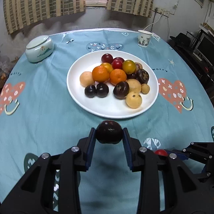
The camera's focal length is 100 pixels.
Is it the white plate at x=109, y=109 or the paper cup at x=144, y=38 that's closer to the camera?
The white plate, by the look of it.

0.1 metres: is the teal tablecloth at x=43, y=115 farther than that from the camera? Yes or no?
yes

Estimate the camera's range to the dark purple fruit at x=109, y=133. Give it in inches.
Its depth is about 4.4 inches.

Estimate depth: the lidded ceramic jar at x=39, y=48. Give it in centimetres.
Maybe 27.6 centimetres.

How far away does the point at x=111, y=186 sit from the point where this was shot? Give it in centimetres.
Depth: 15.7 centimetres.

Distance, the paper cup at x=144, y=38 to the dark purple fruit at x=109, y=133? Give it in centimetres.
Looks like 47.9 centimetres.

